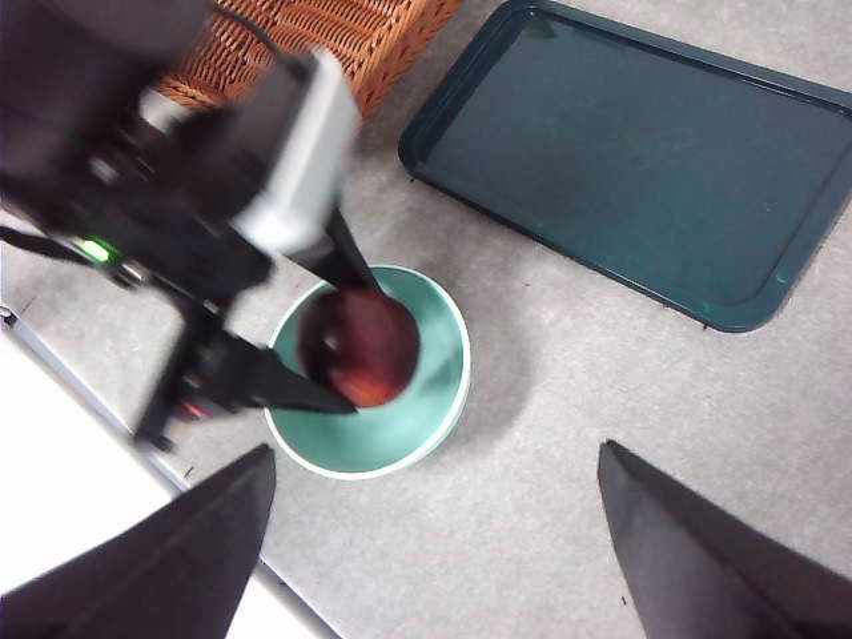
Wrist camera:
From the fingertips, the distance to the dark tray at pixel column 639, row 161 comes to 310 mm.
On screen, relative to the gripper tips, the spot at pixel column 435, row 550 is lower.
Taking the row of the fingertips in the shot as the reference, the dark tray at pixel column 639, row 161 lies above it.
